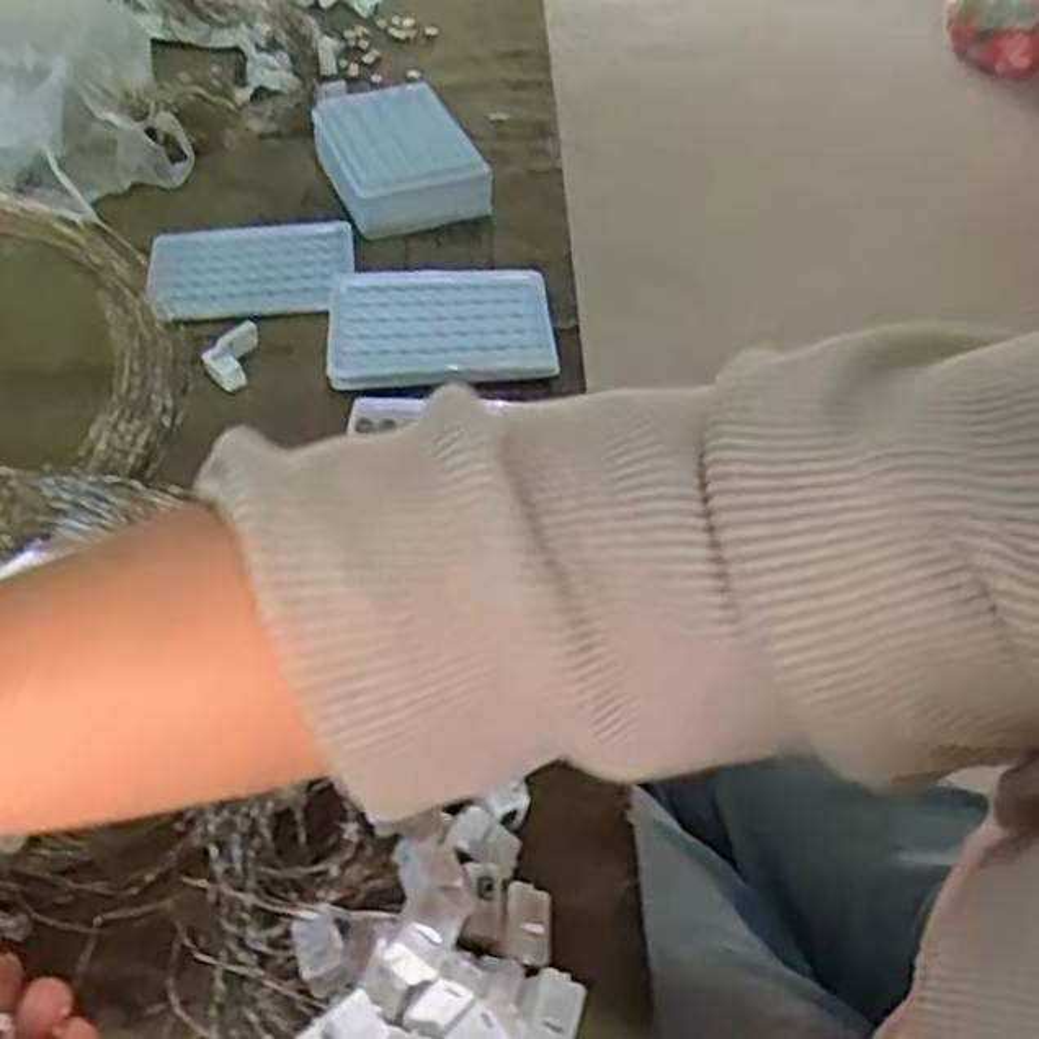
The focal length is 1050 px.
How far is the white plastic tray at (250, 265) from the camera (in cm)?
68.4
